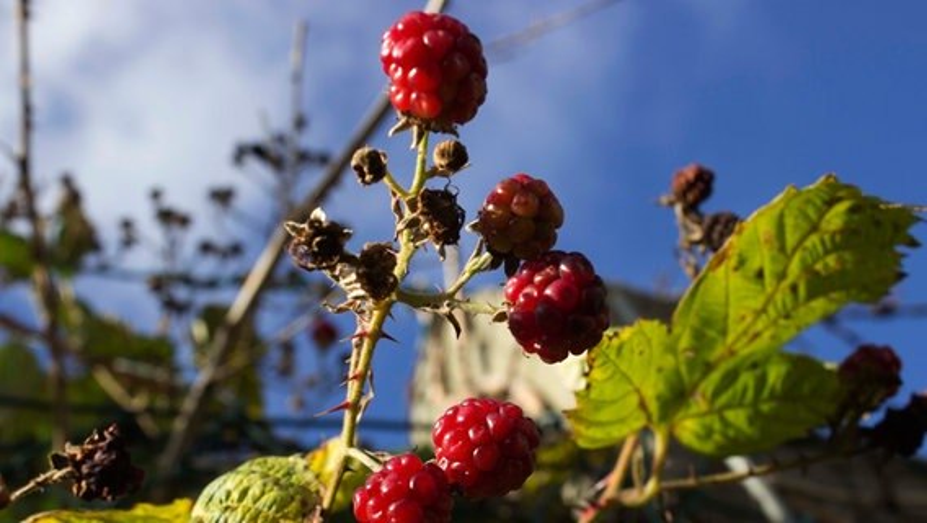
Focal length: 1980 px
- the thorny stem at pixel (374, 334) real width: 0.3 centimetres.
- the unripe blackberry at pixel (434, 69) measured width: 1.4 centimetres.
- the withered bud at pixel (100, 466) distance to camera: 27.1 centimetres.
